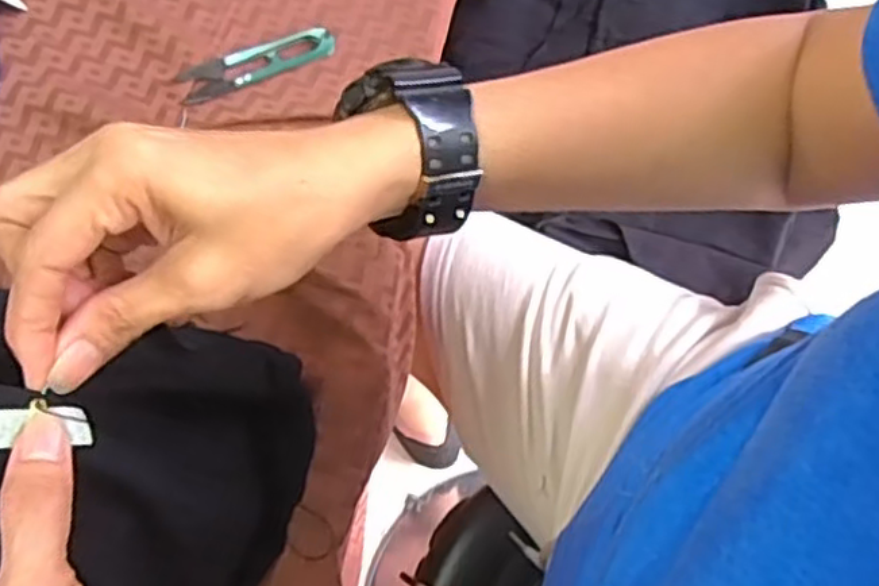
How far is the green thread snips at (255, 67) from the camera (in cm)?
52.8
